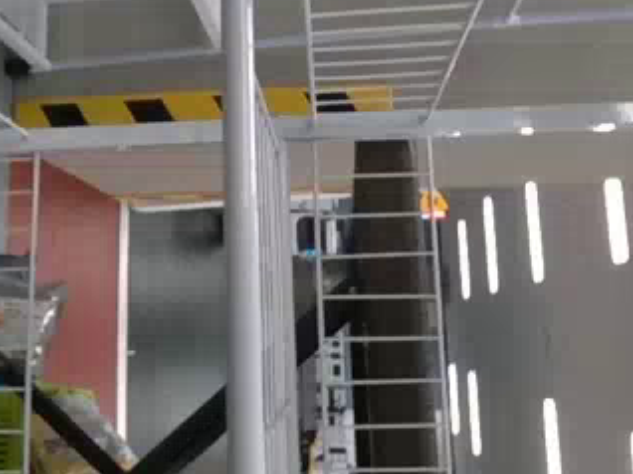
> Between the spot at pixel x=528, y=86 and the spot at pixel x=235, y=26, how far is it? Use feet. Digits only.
4.4
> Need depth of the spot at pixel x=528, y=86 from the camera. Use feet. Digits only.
5.1
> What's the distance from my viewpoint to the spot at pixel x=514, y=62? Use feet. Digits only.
5.1
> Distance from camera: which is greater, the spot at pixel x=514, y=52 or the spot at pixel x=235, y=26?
spot at pixel x=514, y=52
